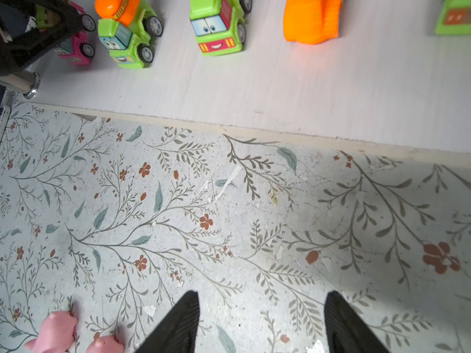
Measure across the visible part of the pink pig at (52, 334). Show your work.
Physical size ≈ 3.7 cm
Edge pixels: (41, 325), (69, 347)
Size in pixels = √((69 − 41)² + (347 − 325)²) = 36 px
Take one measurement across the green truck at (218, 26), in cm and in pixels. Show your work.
Physical size ≈ 3.1 cm
Edge pixels: (192, 26), (243, 26)
Size in pixels = 243 − 192 = 51 px
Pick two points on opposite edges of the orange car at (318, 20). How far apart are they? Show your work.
Physical size ≈ 2.7 cm
Edge pixels: (283, 20), (338, 20)
Size in pixels = 338 − 283 = 55 px
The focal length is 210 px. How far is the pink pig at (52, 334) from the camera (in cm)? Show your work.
Distance = focal length × physical size ÷ size in pixels = 210 × 3.7 ÷ 36 = 21.6 cm
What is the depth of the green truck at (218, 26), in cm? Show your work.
Distance = focal length × physical size ÷ size in pixels = 210 × 3.1 ÷ 51 = 12.8 cm
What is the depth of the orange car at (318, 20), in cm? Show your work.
Distance = focal length × physical size ÷ size in pixels = 210 × 2.7 ÷ 55 = 10.3 cm
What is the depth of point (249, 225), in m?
0.19
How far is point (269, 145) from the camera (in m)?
0.19
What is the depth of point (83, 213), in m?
0.27
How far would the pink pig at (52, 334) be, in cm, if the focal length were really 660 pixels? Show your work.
Distance = focal length × physical size ÷ size in pixels = 660 × 3.7 ÷ 36 = 67.8 cm
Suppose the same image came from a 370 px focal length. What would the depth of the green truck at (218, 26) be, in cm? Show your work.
Distance = focal length × physical size ÷ size in pixels = 370 × 3.1 ÷ 51 = 22.5 cm
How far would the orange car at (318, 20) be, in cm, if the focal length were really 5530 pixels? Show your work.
Distance = focal length × physical size ÷ size in pixels = 5530 × 2.7 ÷ 55 = 271.5 cm
